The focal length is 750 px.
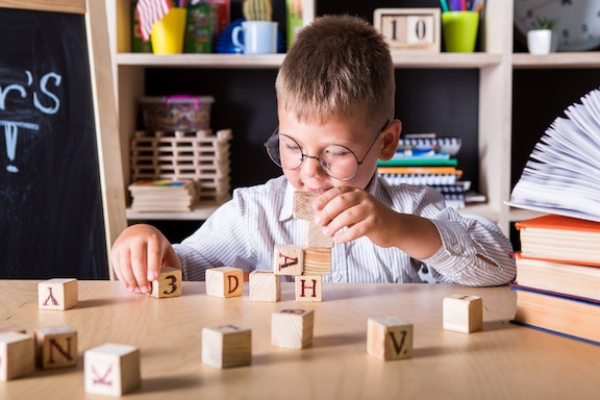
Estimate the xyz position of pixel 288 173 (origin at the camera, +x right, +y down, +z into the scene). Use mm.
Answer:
(-22, -49, 1380)

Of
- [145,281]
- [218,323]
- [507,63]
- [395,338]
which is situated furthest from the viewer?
[507,63]

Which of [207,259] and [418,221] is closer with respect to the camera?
[418,221]

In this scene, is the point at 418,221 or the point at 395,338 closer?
the point at 395,338

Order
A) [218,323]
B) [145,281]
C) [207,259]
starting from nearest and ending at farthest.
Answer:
[218,323]
[145,281]
[207,259]

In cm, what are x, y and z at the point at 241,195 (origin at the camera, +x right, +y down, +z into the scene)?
(-13, -1, 167)

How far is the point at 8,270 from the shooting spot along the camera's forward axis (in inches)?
66.0

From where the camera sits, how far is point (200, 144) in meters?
2.49

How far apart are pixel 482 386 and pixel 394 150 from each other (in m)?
0.90

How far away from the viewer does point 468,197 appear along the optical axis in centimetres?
251

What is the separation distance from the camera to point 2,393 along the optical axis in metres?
0.70

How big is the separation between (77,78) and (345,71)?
2.29ft

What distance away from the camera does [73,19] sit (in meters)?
1.77

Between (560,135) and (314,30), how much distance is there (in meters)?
0.75

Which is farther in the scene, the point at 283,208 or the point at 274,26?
the point at 274,26

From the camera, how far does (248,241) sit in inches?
63.9

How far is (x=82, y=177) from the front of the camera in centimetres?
174

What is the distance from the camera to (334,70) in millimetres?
1428

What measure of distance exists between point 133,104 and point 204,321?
1.74 m

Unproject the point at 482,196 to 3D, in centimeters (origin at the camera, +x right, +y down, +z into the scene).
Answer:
(62, -1, 252)

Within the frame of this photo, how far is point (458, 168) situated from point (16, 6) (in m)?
1.62

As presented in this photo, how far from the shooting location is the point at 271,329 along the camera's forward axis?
869 millimetres

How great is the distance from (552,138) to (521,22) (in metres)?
1.77
